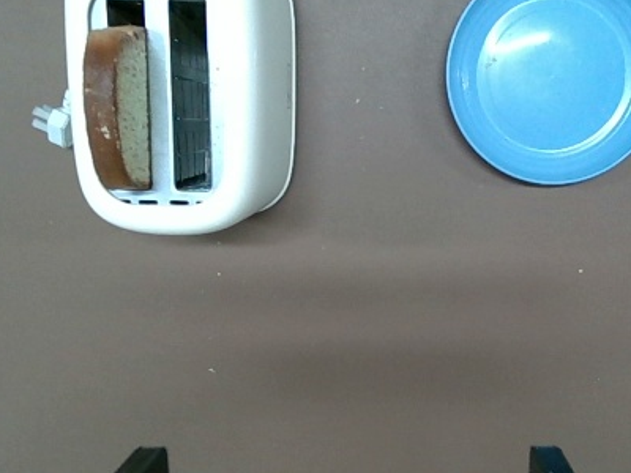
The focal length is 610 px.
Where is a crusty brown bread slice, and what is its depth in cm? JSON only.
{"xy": [117, 95], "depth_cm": 36.4}
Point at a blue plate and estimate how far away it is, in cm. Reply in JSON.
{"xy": [559, 55], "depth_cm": 55.3}
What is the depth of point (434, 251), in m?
0.593
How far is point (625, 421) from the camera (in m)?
0.623
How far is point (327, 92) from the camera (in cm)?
56.7
